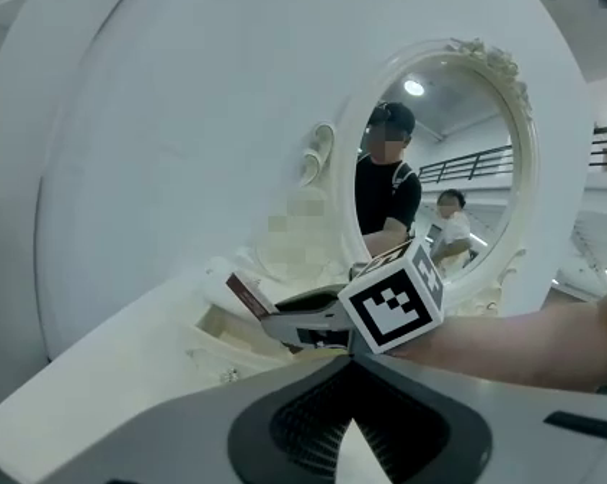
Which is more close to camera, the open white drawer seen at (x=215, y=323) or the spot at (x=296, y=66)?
the open white drawer seen at (x=215, y=323)
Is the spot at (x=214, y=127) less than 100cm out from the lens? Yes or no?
yes
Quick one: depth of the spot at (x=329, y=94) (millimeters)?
399mm
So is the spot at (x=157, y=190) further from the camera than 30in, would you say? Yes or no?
no
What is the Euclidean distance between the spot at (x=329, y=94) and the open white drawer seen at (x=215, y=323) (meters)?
0.47m
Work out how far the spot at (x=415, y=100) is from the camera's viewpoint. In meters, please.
0.41m
